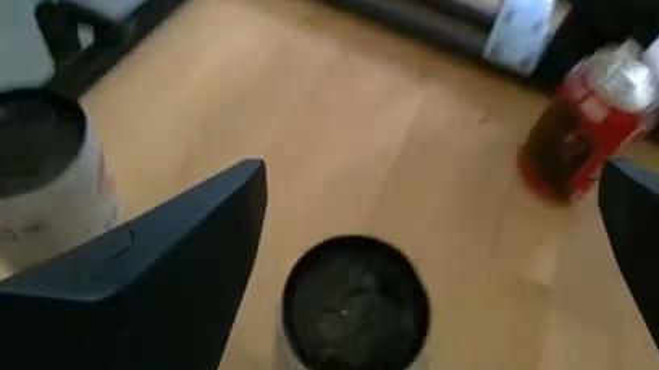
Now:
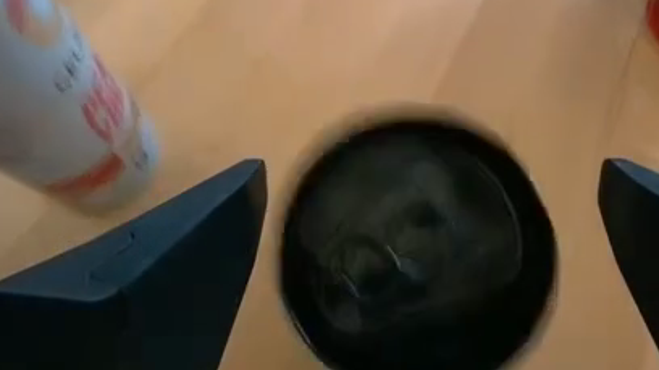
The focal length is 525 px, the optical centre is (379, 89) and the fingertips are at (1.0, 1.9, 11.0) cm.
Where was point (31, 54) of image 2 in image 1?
[100, 204]
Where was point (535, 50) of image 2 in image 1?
[438, 191]
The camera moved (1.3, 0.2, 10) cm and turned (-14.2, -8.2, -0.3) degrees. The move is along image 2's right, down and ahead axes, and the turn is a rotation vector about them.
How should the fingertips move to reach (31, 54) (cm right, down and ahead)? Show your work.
Same point in image 1: (100, 204)
Lens distortion: small
With the camera's turn undone = (100, 204) rotated by (14.2, 8.2, 0.3) degrees = (195, 68)
Disparity in x = 195 - 31 = 164 px
Pixels from centre = 195 - 379 = -184 px
Depth = (focal length * move right - pixels from centre * move ahead) / disparity = (525 * 1.3 - (-184) * 10) / 164 = (682.5 - (-1840)) / 164 = 2522.5 / 164 = 15.4 cm
Right of the camera = (x - centre x) * depth / focal length = (31 - 379) * 15.4 / 525 = -10.2 cm
Down from the camera = (y - centre y) * depth / focal length = (54 - 89) * 15.4 / 525 = -1.0 cm
From the fingertips = (right, down, depth) - fingertips = (-10.2, -1.0, 15.4) - (1.0, 1.9, 11.0) = (-11.2, -2.9, 4.4) cm
Between the fingers? no
